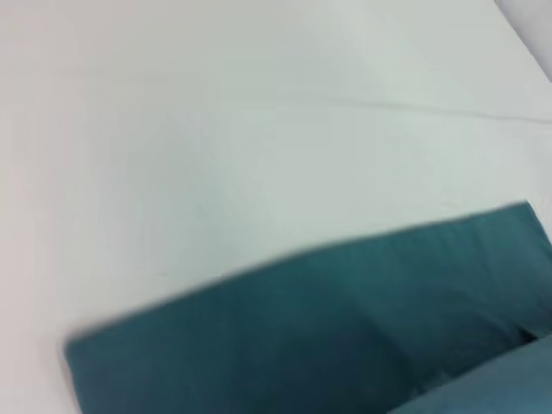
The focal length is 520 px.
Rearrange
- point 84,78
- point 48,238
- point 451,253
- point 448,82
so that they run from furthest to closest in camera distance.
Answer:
point 448,82
point 451,253
point 84,78
point 48,238

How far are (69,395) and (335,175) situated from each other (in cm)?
28.0

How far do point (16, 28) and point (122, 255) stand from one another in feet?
0.590

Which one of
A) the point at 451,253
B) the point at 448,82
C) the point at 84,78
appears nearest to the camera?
the point at 84,78

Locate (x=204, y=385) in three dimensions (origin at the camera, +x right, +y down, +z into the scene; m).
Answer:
(-0.037, 0.099, 0.296)

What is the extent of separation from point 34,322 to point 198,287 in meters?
0.095

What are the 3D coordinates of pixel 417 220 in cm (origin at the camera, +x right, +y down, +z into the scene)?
(13.5, 1.0, 48.4)

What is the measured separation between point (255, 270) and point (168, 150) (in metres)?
0.106

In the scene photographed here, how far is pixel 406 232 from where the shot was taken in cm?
46.6

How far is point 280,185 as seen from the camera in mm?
415

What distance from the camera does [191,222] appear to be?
35.1 centimetres

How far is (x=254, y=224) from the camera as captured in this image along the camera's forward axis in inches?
14.94

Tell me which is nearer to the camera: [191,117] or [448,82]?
[191,117]

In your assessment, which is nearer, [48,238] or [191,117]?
[48,238]

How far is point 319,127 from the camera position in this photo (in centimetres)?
48.4

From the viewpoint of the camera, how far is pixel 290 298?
359mm

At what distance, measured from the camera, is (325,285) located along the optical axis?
38.2cm

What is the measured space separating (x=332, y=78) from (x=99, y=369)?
0.376 m

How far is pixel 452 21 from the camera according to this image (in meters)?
0.803

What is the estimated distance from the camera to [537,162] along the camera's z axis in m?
0.691

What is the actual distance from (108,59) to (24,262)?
0.176 meters

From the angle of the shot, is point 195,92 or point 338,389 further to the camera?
point 195,92

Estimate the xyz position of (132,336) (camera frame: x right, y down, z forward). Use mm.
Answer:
(-76, 70, 290)
